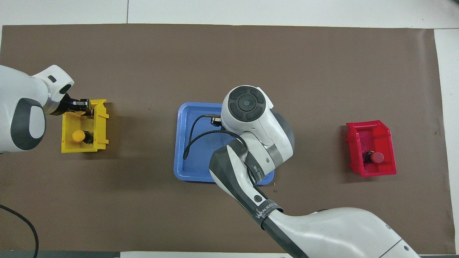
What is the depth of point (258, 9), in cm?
91.0
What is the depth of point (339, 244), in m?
0.34
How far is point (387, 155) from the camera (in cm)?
78.5
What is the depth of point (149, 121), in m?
0.86
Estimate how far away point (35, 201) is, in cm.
83.6
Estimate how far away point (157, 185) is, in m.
0.84
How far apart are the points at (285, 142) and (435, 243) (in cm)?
75.9
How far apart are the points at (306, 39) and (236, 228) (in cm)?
70.8
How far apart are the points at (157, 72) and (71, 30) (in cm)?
35.4
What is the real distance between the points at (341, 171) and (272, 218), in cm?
54.3
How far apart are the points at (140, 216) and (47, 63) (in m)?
0.64
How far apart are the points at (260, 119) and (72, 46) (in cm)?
82.3
